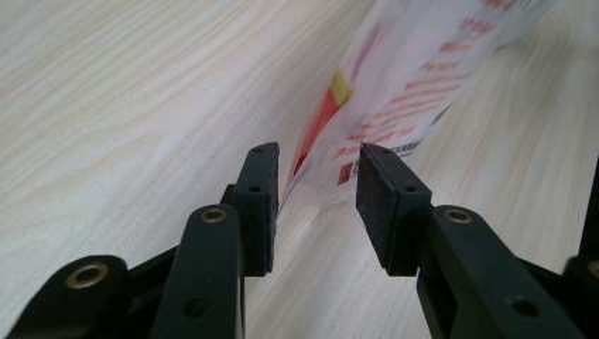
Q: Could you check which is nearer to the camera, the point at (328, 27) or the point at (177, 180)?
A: point at (177, 180)
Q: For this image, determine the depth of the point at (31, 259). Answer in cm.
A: 13.2
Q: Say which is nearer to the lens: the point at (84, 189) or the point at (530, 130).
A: point at (84, 189)
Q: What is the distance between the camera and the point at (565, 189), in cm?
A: 20.0
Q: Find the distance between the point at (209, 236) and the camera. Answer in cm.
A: 6.5
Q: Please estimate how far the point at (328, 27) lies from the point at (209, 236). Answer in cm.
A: 20.5
